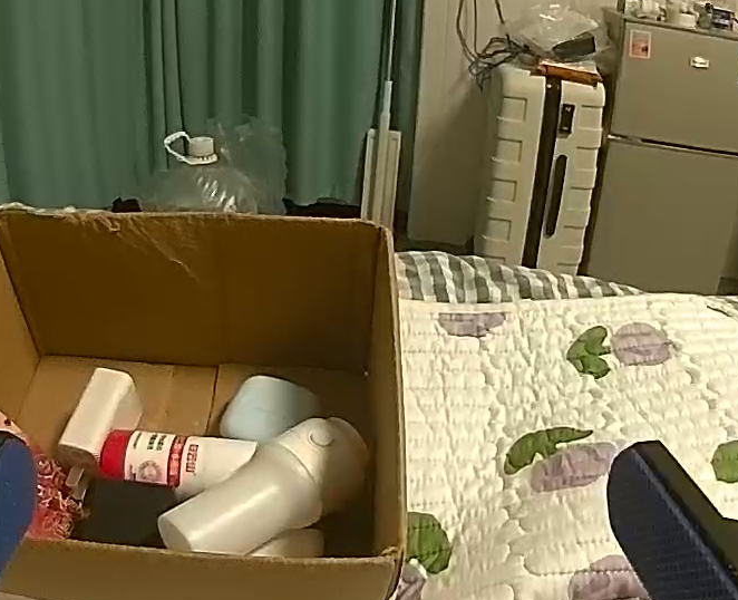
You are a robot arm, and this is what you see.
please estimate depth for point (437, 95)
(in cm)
That's 203.3cm.
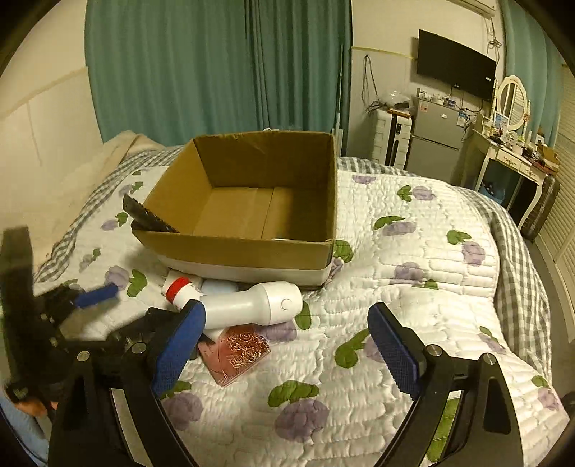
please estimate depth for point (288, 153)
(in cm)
That's 31.1cm.
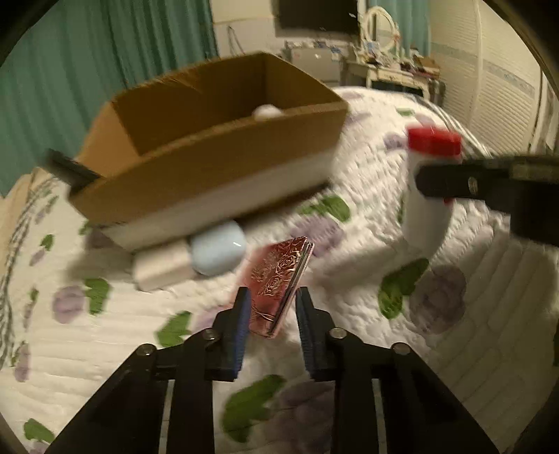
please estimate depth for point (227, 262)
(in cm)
That's 16.8cm.
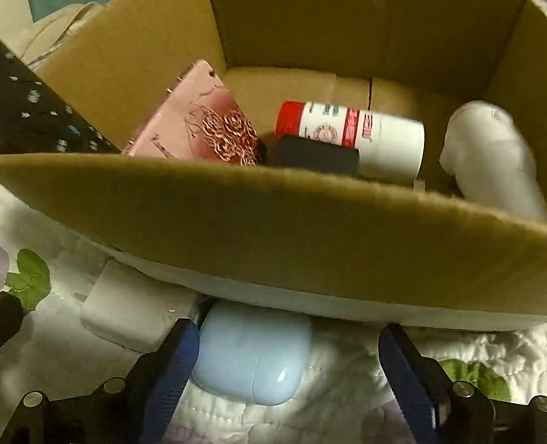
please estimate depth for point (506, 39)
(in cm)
That's 13.2cm.
